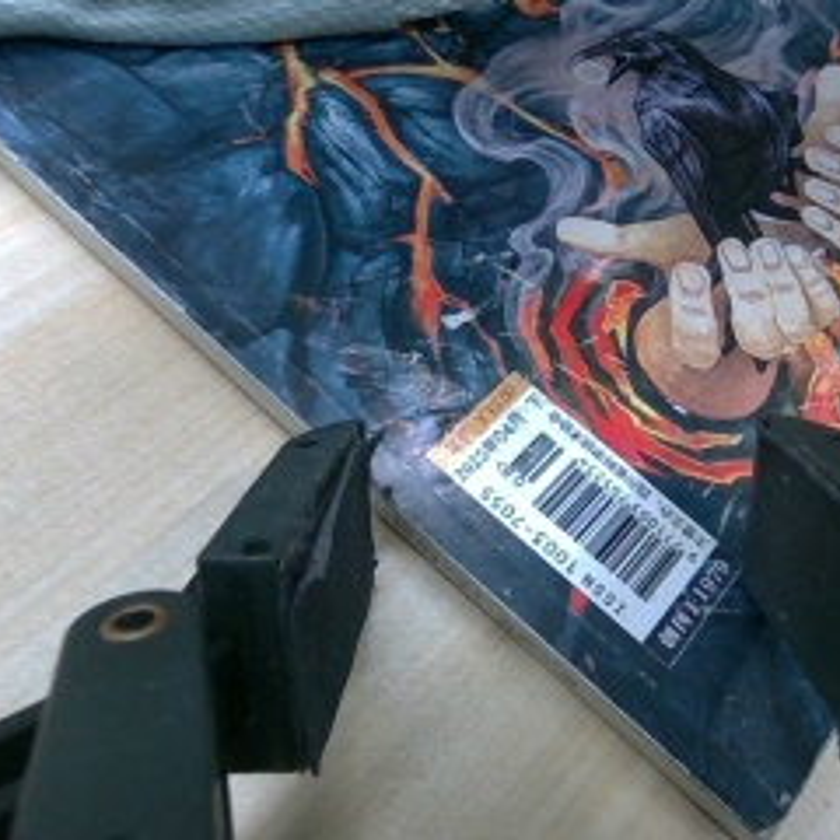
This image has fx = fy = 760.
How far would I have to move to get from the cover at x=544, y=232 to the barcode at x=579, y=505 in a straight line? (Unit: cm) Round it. 6 cm
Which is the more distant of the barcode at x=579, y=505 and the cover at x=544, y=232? the cover
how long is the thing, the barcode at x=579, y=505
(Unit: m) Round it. 0.02 m
